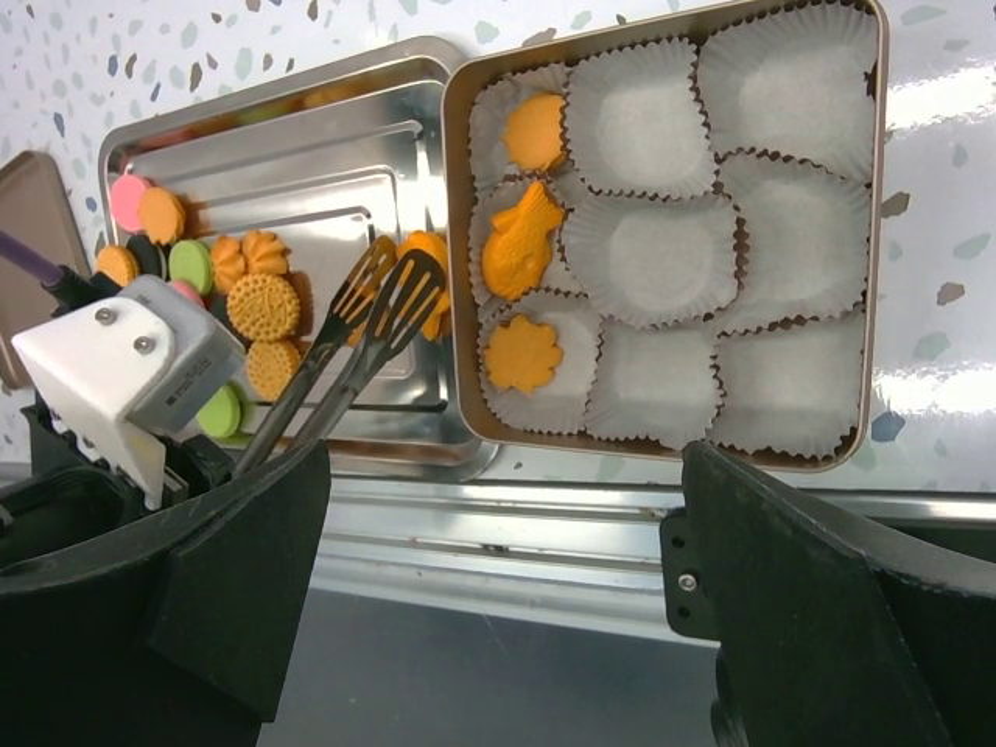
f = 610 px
Estimate the position of the orange cookie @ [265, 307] with respect to the gripper's fingertips: three numbers x, y, z in meters, camera axes x right, y down, z forward.
(-0.166, -0.070, 0.267)

